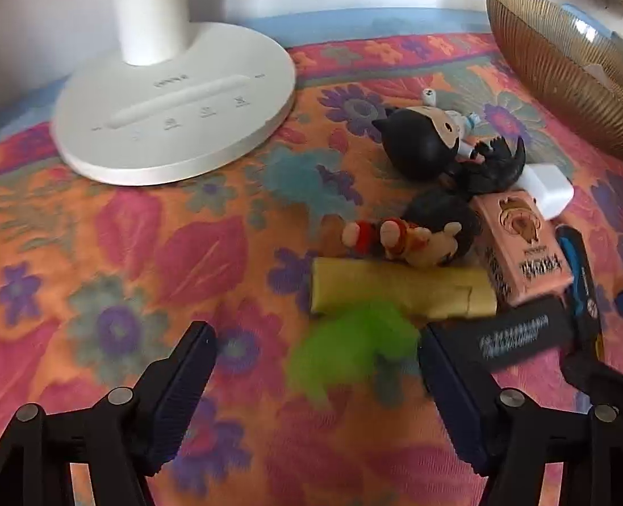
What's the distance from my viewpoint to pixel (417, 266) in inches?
5.4 inches
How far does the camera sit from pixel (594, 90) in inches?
6.3 inches
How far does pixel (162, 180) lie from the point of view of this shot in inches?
6.0 inches
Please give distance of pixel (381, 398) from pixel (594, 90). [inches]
9.3 inches
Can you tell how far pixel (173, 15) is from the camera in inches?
6.7 inches
